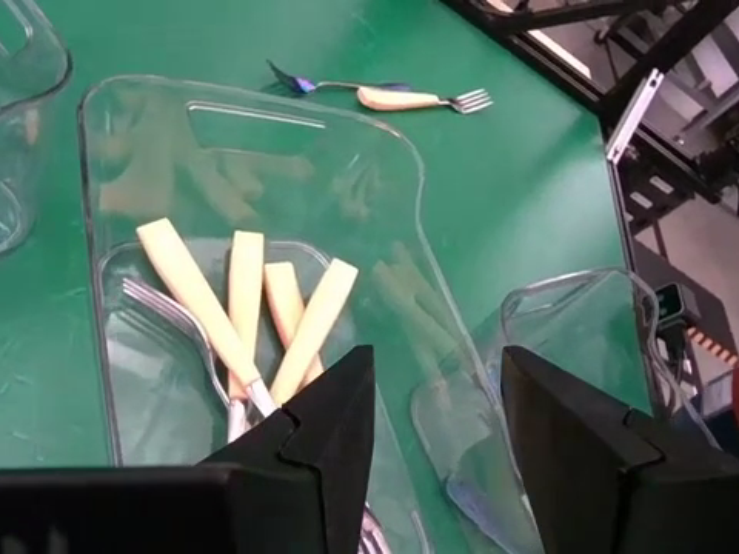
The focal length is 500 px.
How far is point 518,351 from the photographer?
10.2 centimetres

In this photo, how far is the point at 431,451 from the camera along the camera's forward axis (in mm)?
306

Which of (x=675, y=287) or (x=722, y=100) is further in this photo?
(x=722, y=100)

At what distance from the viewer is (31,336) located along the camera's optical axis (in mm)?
234

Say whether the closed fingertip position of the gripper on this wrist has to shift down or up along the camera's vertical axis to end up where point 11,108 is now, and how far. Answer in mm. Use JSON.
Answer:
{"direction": "up", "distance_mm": 79}

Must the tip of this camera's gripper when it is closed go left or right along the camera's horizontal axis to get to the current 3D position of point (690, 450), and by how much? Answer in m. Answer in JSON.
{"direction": "right", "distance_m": 0.025}

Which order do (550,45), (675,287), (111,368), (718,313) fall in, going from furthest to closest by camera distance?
(718,313), (550,45), (675,287), (111,368)

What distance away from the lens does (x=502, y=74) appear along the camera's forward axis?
2.254 feet

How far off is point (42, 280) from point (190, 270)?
0.068 m

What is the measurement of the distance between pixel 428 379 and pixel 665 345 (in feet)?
0.933

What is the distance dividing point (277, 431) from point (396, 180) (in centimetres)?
24.1

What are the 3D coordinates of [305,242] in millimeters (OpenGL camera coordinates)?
(-43, 23, -340)

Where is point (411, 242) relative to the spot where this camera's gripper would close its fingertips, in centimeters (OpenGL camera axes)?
(1.0, 4.1, -18.6)

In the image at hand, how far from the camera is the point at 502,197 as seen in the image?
514 mm

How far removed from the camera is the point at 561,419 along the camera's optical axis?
0.245 ft

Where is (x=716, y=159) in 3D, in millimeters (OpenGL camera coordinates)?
(603, 205, -830)

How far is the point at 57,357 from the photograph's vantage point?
0.770 ft

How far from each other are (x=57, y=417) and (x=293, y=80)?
324mm

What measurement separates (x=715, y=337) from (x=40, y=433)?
3039 millimetres

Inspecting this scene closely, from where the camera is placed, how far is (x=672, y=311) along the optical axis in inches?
18.37

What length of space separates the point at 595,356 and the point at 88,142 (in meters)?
0.417

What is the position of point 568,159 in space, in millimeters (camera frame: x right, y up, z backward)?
(265, 156, -648)

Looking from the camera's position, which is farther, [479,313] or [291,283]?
[479,313]

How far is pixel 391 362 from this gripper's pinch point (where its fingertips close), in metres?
0.221

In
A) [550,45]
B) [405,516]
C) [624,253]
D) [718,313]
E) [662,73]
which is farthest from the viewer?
[718,313]

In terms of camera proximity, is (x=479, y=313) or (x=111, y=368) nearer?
(x=111, y=368)

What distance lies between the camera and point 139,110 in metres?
0.212
